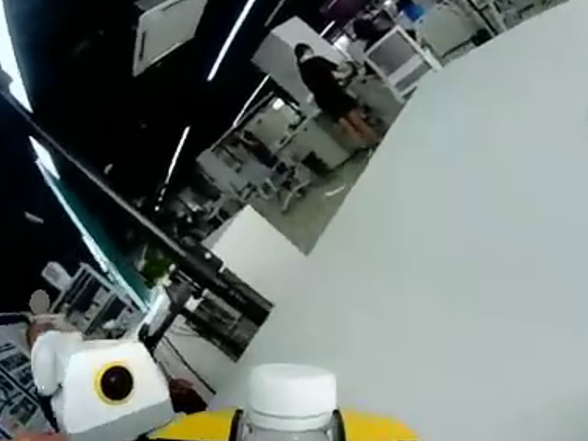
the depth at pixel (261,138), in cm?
533.0 centimetres

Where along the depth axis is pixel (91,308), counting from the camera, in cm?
393.5 centimetres

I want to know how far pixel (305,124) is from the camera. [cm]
415.2 centimetres

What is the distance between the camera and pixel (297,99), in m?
5.322 metres

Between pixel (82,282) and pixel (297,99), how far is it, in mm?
4422 millimetres

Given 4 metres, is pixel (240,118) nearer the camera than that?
no

